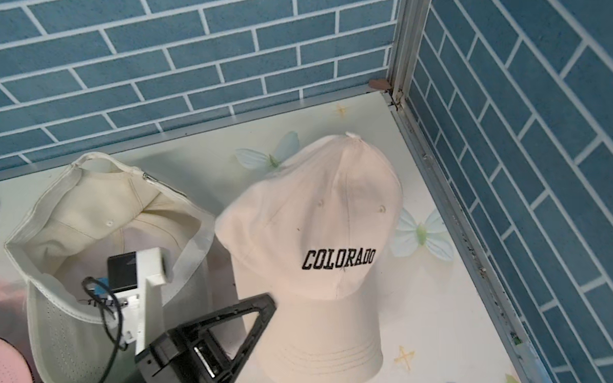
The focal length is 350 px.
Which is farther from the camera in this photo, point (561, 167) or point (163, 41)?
point (163, 41)

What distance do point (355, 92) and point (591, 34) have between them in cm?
37.0

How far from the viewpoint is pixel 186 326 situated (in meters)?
0.276

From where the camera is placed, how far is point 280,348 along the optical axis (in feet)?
1.031

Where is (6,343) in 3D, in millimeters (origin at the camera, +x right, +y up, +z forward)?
(-338, -160, 388)

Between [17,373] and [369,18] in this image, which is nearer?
[17,373]

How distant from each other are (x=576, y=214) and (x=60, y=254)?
1.951 feet

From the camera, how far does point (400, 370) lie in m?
0.406

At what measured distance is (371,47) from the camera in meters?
0.580

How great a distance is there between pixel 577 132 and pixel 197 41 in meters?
0.477

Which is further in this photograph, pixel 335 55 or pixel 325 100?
pixel 325 100

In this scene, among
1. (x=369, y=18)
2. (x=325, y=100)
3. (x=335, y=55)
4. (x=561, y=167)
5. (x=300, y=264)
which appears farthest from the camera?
(x=325, y=100)

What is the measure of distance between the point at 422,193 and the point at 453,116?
125 millimetres

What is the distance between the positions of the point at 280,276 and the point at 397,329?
0.688 feet

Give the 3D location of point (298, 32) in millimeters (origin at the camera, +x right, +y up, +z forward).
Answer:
(-12, 223, 529)

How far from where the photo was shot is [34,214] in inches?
15.44

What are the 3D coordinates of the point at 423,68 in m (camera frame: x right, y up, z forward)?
(0.203, 0.198, 0.603)

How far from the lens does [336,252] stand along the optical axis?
0.303 m

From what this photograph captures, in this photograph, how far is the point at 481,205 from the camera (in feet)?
1.685

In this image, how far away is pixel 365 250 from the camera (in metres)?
0.310

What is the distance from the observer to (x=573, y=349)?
1.263 feet

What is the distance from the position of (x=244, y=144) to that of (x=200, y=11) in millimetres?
191

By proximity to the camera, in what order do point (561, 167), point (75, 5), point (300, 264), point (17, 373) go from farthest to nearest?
point (75, 5), point (17, 373), point (561, 167), point (300, 264)
